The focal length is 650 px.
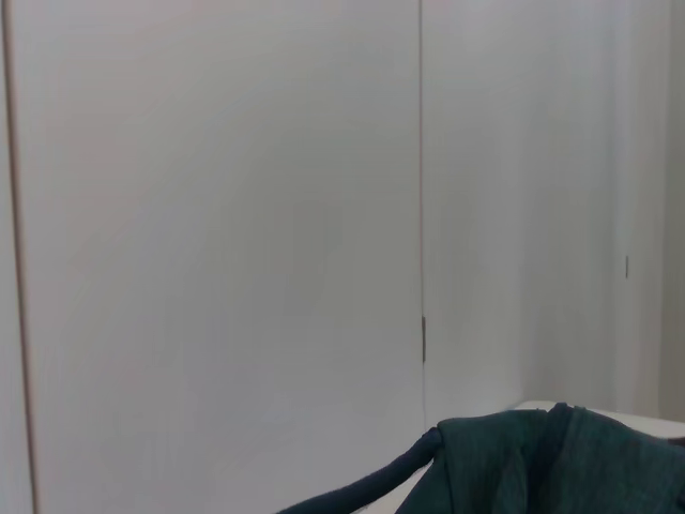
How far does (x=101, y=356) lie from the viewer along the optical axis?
34.2cm

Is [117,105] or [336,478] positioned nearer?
[117,105]

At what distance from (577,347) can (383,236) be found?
574 millimetres

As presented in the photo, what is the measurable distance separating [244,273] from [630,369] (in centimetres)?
109.3

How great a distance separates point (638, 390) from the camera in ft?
4.43

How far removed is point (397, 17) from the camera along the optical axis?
0.55 m

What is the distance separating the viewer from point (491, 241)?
72.6 centimetres

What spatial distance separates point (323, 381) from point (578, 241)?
0.61 metres

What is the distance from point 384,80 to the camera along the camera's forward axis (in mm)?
538

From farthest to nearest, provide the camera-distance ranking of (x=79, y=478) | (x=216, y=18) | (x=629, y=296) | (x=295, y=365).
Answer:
(x=629, y=296) > (x=295, y=365) > (x=216, y=18) > (x=79, y=478)

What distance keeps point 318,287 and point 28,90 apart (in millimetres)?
243

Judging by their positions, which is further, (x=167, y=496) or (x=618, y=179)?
(x=618, y=179)

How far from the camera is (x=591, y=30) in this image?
3.148 feet

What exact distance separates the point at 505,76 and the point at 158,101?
1.565 feet

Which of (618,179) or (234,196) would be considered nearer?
(234,196)

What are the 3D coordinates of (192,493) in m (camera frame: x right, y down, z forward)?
(-0.087, 0.141, 0.398)

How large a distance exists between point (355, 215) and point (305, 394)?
0.474 feet

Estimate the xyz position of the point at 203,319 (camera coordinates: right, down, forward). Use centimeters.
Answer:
(-8.0, 3.6, 39.7)

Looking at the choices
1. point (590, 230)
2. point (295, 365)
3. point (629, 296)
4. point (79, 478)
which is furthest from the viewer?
point (629, 296)

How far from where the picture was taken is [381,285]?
553 millimetres

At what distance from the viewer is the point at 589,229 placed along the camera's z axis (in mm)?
1011

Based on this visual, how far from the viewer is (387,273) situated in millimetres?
560

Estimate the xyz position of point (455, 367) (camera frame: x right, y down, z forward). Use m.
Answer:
(0.124, 0.111, 0.674)
